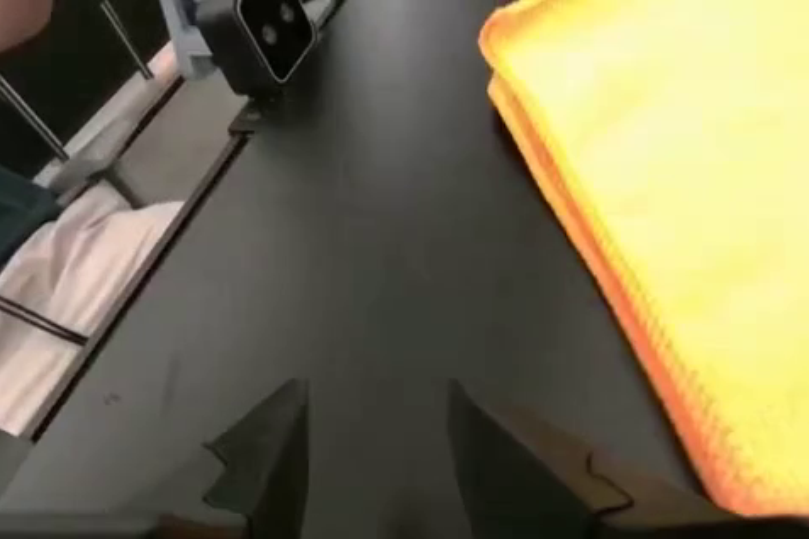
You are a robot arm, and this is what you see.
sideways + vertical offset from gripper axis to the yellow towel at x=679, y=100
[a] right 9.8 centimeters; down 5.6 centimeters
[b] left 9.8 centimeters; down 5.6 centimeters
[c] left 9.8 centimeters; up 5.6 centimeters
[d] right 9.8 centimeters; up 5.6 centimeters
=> d
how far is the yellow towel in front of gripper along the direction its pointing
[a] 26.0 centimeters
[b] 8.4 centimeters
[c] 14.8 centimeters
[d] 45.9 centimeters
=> b
